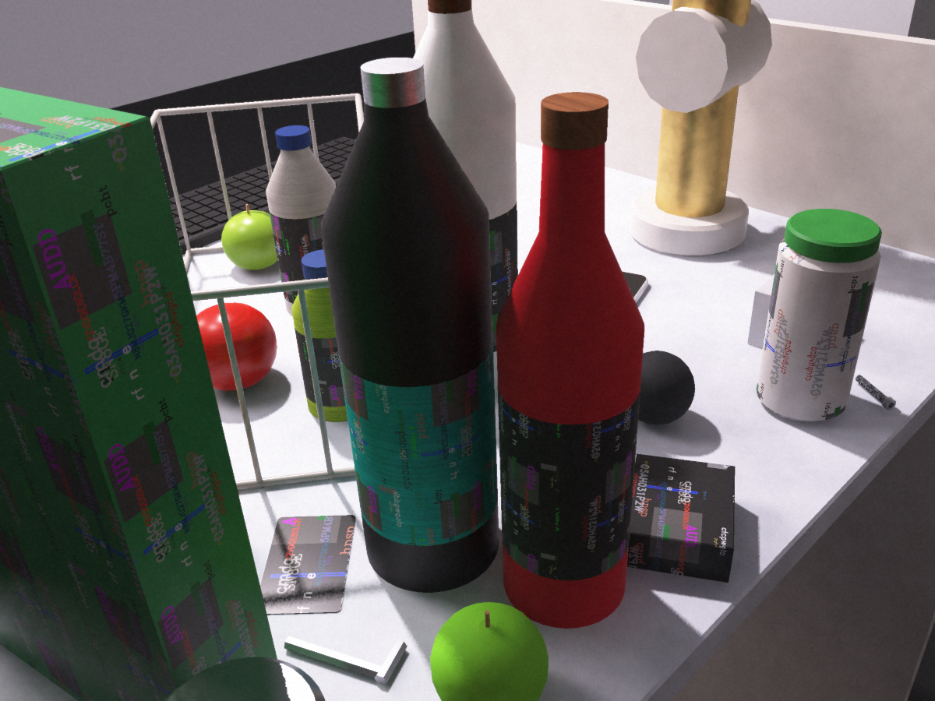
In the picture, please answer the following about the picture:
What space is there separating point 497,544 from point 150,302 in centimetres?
31.7

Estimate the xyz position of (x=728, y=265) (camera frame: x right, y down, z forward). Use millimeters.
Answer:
(267, -87, 907)

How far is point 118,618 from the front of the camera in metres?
0.395

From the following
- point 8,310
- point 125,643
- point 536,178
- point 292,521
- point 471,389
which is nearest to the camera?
point 8,310

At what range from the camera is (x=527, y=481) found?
18.65 inches

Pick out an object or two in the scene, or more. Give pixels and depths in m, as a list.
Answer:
- box (682, 517): 0.555 m
- ball (665, 388): 0.650 m

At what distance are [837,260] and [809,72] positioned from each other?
39.8 centimetres

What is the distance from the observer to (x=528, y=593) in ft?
1.702

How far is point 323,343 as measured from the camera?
26.24 inches

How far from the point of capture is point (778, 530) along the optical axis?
22.98 inches

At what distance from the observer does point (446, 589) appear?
1.806ft

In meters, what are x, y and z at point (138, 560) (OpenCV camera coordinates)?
(-0.133, 0.085, 0.356)

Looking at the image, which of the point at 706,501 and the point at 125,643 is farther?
the point at 706,501

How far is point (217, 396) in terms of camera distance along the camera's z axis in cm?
74.3

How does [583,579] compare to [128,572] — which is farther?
[583,579]

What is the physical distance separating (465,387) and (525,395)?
47 mm

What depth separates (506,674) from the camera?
0.440 m

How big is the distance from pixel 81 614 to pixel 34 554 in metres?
0.036
